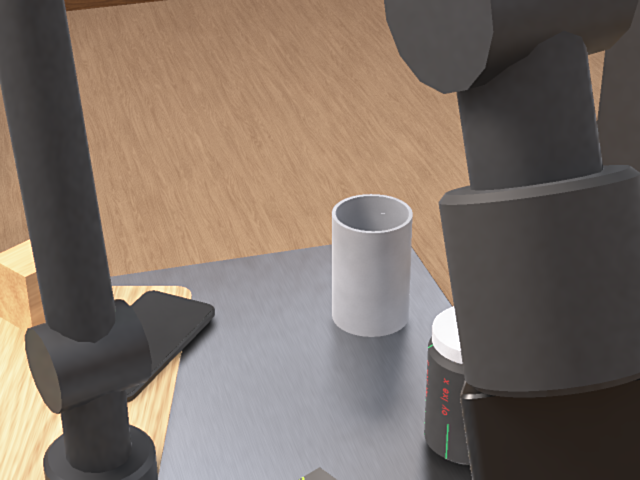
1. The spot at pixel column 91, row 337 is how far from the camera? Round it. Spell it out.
eighty-seven centimetres
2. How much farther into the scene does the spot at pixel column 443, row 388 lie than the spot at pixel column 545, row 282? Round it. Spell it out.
fifty-two centimetres
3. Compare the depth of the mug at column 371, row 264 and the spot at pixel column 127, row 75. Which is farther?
the spot at pixel column 127, row 75
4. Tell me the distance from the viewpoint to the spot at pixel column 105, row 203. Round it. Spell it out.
three hundred four centimetres
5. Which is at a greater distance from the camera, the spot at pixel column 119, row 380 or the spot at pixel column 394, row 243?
the spot at pixel column 394, row 243
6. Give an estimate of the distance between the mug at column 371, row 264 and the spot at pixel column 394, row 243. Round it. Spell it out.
three centimetres
